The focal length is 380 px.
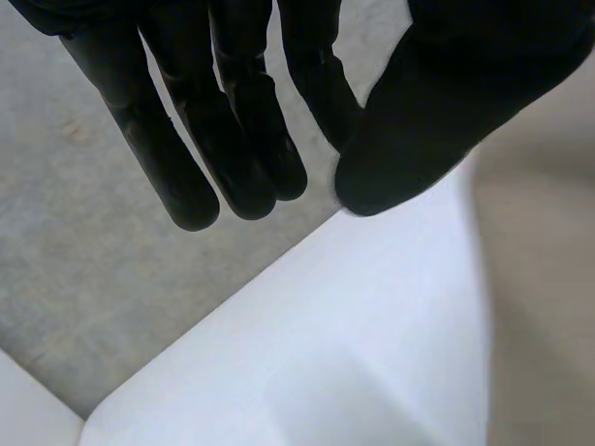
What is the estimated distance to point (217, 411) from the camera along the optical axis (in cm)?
47.3

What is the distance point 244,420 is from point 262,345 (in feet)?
0.414

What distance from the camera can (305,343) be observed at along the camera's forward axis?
0.506 m

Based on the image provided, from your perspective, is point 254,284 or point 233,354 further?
point 254,284

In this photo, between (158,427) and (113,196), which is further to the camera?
(113,196)

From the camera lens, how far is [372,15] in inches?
30.43

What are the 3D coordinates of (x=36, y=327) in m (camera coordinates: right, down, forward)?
(-0.453, 0.181, 0.650)

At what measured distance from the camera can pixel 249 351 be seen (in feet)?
1.825

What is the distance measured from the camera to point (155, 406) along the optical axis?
22.36 inches

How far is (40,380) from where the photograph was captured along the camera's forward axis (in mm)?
661

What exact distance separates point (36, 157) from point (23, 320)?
27.9 centimetres

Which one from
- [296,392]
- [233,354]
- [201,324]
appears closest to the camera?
[296,392]

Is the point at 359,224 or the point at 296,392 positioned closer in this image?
the point at 296,392

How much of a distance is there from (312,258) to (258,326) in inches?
6.33

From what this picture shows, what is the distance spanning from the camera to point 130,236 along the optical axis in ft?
2.229

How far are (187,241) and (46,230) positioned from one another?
232mm

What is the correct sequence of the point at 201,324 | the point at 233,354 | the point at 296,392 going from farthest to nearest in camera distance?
the point at 201,324
the point at 233,354
the point at 296,392

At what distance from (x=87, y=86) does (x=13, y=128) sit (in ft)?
0.434

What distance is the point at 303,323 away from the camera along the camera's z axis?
54.4 cm

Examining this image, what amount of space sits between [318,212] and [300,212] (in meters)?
0.039

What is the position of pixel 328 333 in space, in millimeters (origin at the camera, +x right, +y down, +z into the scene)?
(40, 143, 496)

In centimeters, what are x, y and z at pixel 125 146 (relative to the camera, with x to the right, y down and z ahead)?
(-29.9, -13.2, 65.6)

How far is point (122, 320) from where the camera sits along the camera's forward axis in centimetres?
69.6
